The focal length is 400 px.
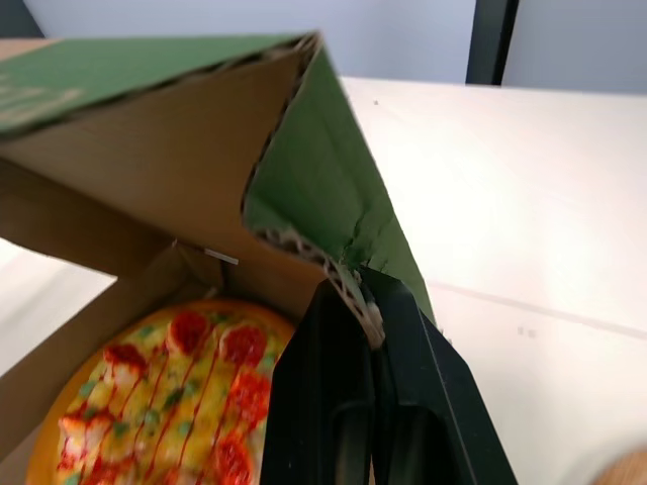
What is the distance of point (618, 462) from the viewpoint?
0.207 meters

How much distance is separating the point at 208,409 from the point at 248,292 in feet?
0.298

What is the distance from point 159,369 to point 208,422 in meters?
0.050

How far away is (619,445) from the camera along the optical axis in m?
0.213

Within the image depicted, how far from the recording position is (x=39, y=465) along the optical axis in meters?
0.211

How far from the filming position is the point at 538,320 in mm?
273

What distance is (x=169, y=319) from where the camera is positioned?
0.271 m

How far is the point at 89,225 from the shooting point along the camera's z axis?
0.229m

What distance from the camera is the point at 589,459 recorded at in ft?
0.687

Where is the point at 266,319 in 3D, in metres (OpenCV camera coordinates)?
(-0.039, 0.051, 0.270)

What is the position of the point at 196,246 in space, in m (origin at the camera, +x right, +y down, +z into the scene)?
(-0.087, 0.001, 0.273)

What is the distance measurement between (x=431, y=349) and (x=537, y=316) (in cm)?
25.0

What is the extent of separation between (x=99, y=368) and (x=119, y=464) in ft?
0.219

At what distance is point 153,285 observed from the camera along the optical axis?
0.953 ft

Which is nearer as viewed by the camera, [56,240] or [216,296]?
[56,240]

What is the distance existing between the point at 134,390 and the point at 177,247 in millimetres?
100

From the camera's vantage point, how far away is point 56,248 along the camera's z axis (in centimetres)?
22.5

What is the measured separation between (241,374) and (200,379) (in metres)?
0.025

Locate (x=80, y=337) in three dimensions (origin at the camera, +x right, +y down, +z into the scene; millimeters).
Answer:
(-163, 63, 265)
